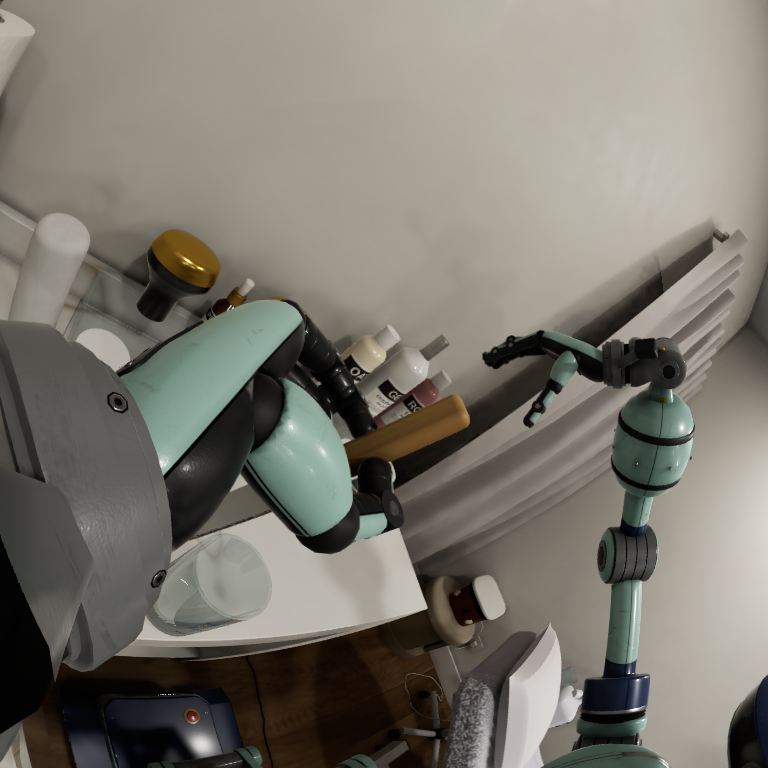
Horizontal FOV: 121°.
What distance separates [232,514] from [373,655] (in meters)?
1.796

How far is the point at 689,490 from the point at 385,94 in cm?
198.8

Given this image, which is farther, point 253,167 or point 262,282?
point 262,282

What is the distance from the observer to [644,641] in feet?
3.675

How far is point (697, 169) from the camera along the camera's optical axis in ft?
1.621

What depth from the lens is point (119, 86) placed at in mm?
218

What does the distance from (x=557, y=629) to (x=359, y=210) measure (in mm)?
2011

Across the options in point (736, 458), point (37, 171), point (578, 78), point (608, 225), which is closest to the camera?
point (37, 171)

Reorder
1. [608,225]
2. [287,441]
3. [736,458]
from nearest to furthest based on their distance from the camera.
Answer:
[287,441] < [608,225] < [736,458]

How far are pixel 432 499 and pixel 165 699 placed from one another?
3.488ft

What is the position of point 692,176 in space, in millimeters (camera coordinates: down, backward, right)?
(-466, -508, 693)

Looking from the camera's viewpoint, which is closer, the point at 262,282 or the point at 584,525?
the point at 262,282

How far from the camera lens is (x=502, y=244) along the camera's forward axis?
0.550 m

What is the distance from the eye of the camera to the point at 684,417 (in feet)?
1.139

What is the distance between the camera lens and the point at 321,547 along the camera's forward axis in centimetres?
10.4

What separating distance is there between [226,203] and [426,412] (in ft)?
1.249

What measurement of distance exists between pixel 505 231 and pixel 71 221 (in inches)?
22.89

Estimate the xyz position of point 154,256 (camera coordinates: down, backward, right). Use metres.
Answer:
(-0.133, -0.311, -0.240)

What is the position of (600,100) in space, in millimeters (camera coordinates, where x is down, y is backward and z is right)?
(-440, -369, 336)

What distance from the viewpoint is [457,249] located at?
53.5 centimetres

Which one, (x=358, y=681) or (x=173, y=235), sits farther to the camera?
(x=358, y=681)

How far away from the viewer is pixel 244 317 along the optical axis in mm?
99

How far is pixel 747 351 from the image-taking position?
1264 millimetres
